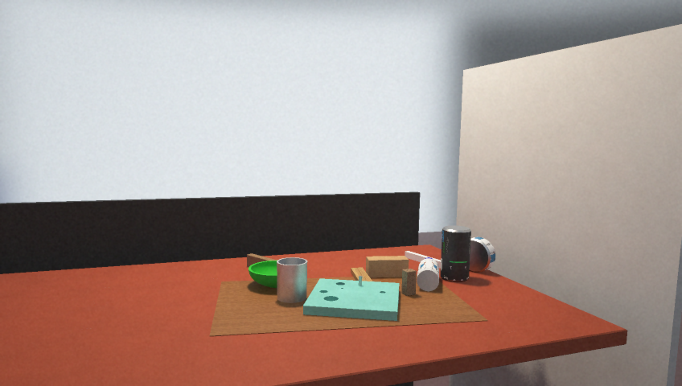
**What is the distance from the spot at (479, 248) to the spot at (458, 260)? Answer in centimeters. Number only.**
10.4

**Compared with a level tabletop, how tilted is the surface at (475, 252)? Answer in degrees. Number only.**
90

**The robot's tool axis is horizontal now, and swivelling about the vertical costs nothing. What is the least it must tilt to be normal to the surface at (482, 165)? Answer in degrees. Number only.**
0

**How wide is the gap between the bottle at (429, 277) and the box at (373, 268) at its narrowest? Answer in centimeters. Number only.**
2.3

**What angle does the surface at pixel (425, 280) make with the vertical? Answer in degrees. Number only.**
0

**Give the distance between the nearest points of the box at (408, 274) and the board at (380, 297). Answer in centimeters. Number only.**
0.6

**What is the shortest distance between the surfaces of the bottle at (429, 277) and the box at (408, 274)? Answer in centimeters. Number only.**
1.9

